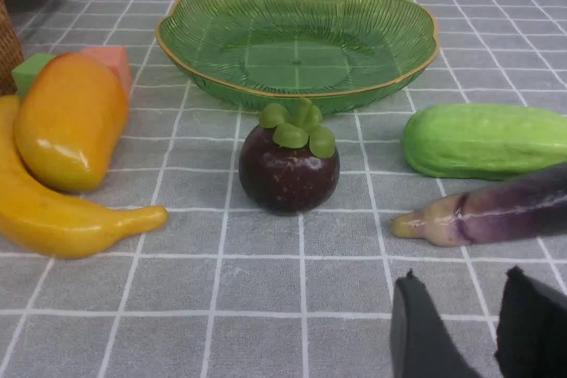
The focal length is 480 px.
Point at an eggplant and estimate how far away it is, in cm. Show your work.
Pixel: (546, 203)
Endpoints: (495, 184), (507, 241)
Size in the image = √((507 − 495)² + (241 − 184)²) = 58 px
Physical size ≈ 3.3 cm
Distance = focal length × physical size / size in the image = 480 × 3.3 / 58 = 27.3 cm
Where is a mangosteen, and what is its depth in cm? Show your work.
Pixel: (290, 158)
Endpoints: (278, 103), (297, 212)
Size in the image = √((297 − 278)² + (212 − 103)²) = 111 px
Physical size ≈ 6.7 cm
Distance = focal length × physical size / size in the image = 480 × 6.7 / 111 = 29.0 cm
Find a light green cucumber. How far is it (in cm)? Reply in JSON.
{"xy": [495, 142], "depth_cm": 30.6}
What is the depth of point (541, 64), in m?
0.46
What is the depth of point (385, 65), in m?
0.45
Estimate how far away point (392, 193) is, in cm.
31.9
